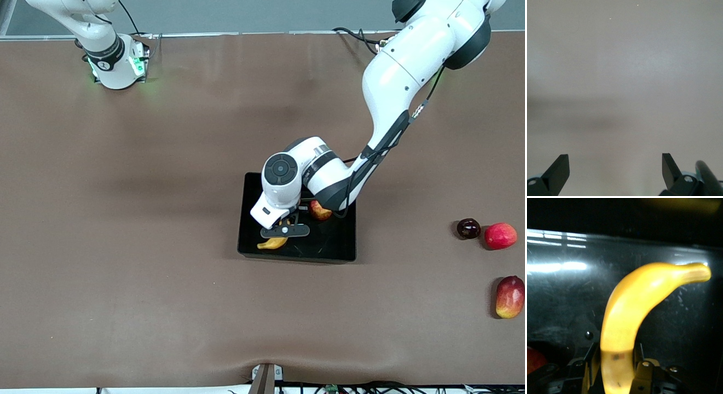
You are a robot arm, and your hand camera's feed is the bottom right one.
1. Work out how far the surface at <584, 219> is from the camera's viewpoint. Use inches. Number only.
5.3
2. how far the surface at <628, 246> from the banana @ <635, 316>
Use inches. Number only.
2.9
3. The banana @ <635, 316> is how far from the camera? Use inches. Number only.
5.2
